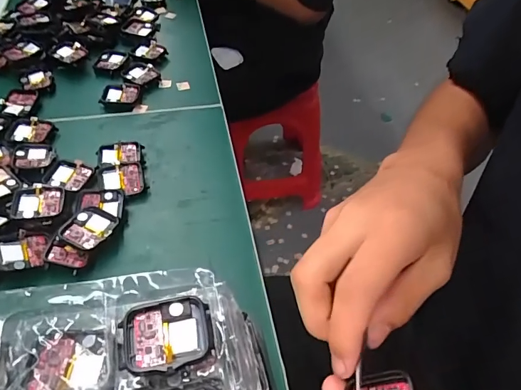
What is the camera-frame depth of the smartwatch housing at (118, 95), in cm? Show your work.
Edges: (102, 93), (140, 95)
True size parallel to the image plane ≈ 4.6 cm
Size in pixels = √((140 − 102)² + (95 − 93)²) = 38 px
Focal length ≈ 400 px
Distance from the camera = focal length × true size / size in pixels = 400 × 4.6 / 38 = 48.4 cm
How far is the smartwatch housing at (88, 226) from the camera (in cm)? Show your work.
Edges: (71, 244), (104, 211)
True size parallel to the image plane ≈ 4.1 cm
Size in pixels = √((104 − 71)² + (244 − 211)²) = 47 px
Distance from the camera = focal length × true size / size in pixels = 400 × 4.1 / 47 = 34.9 cm
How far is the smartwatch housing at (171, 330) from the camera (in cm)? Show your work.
Edges: (122, 334), (212, 334)
True size parallel to the image plane ≈ 4.8 cm
Size in pixels = 212 − 122 = 90 px
Distance from the camera = focal length × true size / size in pixels = 400 × 4.8 / 90 = 21.3 cm
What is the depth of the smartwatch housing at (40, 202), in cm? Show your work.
Edges: (10, 206), (64, 201)
True size parallel to the image plane ≈ 4.9 cm
Size in pixels = √((64 − 10)² + (206 − 201)²) = 54 px
Distance from the camera = focal length × true size / size in pixels = 400 × 4.9 / 54 = 36.3 cm
